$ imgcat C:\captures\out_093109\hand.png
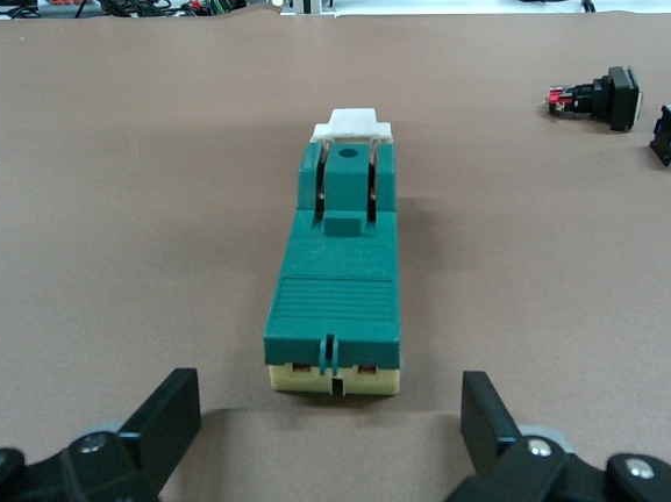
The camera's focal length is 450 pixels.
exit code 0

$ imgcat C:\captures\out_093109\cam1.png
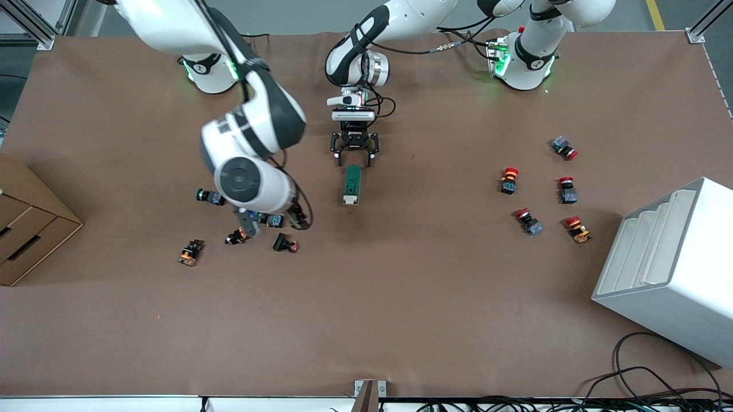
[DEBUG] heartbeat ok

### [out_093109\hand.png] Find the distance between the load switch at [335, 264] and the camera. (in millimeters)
Roughly 165 millimeters.

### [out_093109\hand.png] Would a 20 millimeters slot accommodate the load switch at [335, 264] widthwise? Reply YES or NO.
NO.

